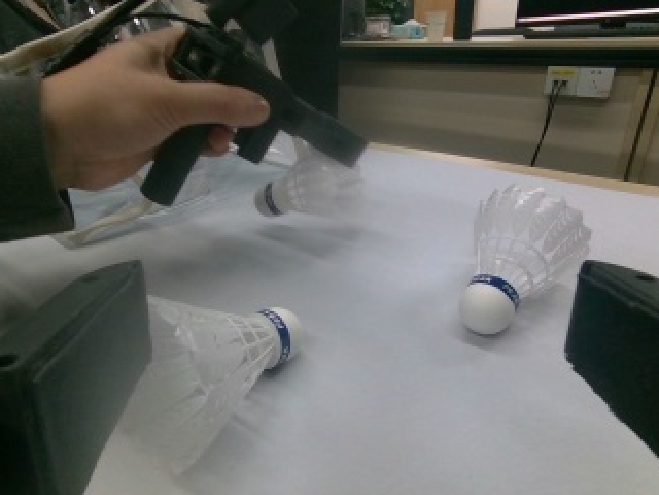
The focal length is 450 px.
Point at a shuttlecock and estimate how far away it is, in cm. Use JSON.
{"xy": [530, 232], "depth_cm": 22.9}
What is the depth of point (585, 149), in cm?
137.2
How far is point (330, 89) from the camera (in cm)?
128.4
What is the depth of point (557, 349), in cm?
20.8
